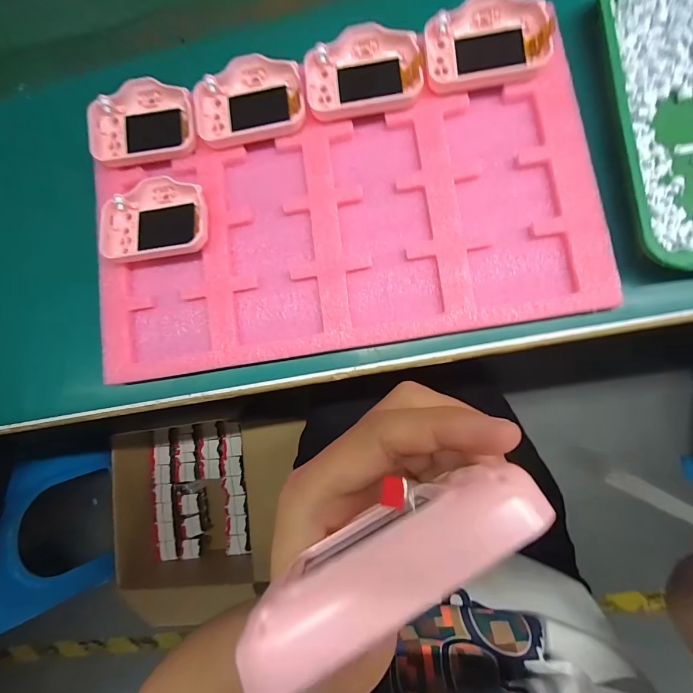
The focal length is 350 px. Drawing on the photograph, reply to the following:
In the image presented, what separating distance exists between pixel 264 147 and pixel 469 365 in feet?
1.412

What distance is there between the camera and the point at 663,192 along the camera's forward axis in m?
0.237

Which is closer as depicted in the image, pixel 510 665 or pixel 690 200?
pixel 690 200

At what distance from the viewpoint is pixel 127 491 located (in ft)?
2.879

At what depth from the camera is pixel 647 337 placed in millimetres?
938

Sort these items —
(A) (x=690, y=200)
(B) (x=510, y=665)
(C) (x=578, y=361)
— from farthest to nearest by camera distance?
(C) (x=578, y=361) → (B) (x=510, y=665) → (A) (x=690, y=200)

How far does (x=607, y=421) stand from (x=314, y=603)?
4.029 ft

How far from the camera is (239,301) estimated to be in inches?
10.47

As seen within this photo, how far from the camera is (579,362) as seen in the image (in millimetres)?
1044

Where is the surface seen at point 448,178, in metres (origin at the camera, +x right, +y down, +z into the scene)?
(0.073, -0.121, 0.253)

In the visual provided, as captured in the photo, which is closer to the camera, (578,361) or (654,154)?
(654,154)

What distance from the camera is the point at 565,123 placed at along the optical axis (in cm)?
25.0

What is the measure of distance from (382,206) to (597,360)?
1.040 metres

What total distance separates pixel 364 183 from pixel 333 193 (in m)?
0.025

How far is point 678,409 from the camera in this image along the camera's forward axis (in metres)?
0.916

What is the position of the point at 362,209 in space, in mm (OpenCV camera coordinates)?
(11, -103, 261)

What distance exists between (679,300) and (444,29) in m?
0.251

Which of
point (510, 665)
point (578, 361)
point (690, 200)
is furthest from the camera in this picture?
point (578, 361)

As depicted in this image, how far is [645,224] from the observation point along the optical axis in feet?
0.729

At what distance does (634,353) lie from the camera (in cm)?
95.8

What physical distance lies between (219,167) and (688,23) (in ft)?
1.124

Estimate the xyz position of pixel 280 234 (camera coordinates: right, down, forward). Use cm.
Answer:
(-5.1, -8.6, 26.9)
